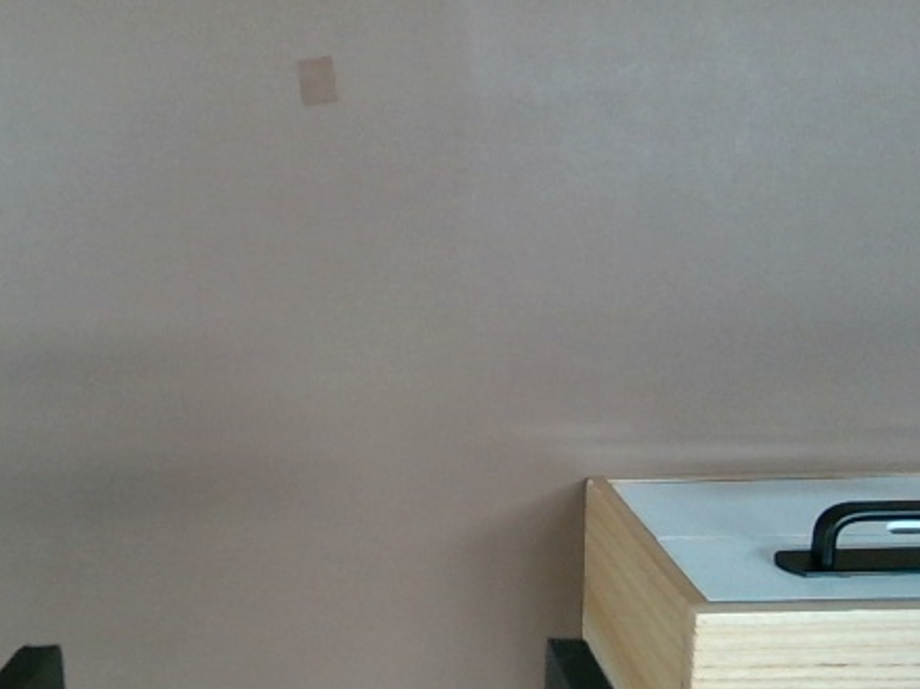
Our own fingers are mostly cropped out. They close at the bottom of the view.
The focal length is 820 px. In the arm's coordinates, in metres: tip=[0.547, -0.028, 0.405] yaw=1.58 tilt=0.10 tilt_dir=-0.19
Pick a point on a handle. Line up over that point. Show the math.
Handle: at (822, 560)
Going straight down, the gripper lands at: (357, 330)
Error right in the image: about 0.247 m
Error up in the image: about -0.099 m
Image right, in the arm's axes = (cos(yaw), sin(yaw)) = (cos(1.58), sin(1.58)) = (-0.009, 1.000)
Image up, in the arm's axes = (-sin(yaw), cos(yaw)) = (-1.000, -0.009)
Move = error right * image right + error up * image up = 0.247 * (-0.009, 1.000) + (-0.099) * (-1.000, -0.009) = (0.097, 0.248) m
Target = tip + move = (0.547, -0.028) + (0.097, 0.248) = (0.644, 0.220) m
Distance to move = sqrt(0.097^2 + 0.248^2) = 0.266 m
Lined up already (within 0.02 m)? 0.266 >= 0.02, so no
